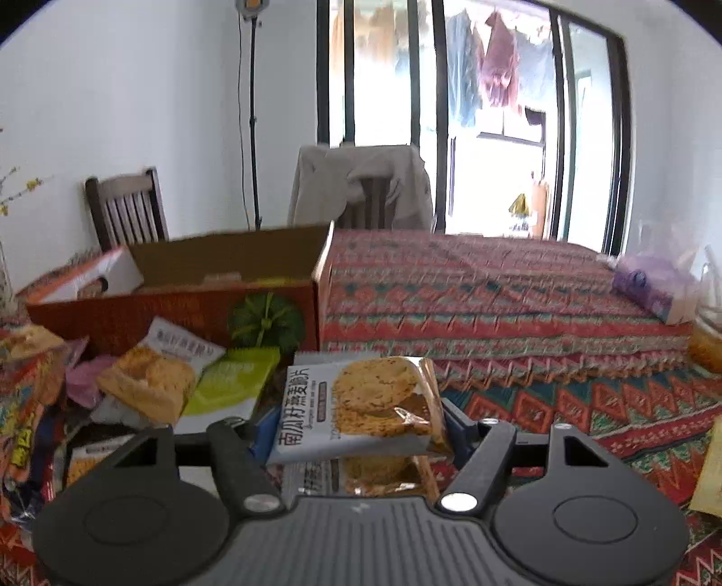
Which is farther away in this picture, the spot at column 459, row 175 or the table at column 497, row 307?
The spot at column 459, row 175, it's more distant.
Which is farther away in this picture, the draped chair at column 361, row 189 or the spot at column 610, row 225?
The spot at column 610, row 225, it's more distant.
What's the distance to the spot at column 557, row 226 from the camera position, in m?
Close to 2.067m.
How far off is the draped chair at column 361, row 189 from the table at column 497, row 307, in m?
approx 0.937m
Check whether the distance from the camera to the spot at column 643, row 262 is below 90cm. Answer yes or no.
yes
